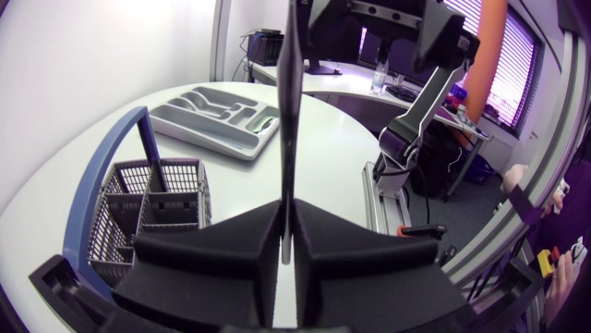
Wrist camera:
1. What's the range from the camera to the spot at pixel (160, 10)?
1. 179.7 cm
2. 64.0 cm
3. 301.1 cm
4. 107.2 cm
2.
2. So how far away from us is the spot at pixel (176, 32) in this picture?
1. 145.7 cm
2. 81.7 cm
2.
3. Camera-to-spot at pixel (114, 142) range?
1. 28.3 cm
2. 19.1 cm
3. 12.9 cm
3.
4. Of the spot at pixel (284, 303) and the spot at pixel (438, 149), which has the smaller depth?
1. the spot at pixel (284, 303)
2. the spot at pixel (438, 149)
1.
